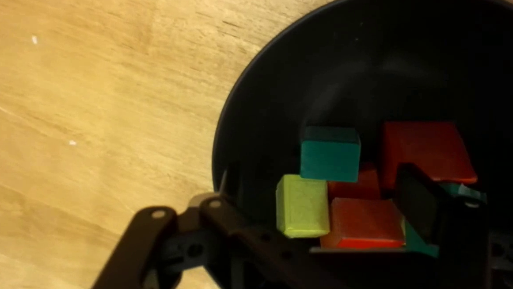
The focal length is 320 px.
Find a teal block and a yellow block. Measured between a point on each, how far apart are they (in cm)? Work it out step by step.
Teal block: pixel (330, 161), depth ≈ 18.9 cm
Yellow block: pixel (306, 205), depth ≈ 19.0 cm
Offset in the image plane ≈ 2.9 cm
Depth offset = 19.0 - 18.9 = 0.1 cm
Total distance = √(offset in the image plane² + depth offset²) = √(2.9² + 0.1²) = 2.9 cm
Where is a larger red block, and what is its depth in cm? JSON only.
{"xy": [429, 151], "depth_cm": 17.8}
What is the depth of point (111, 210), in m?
0.268
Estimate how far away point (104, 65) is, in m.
0.227
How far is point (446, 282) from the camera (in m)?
0.073
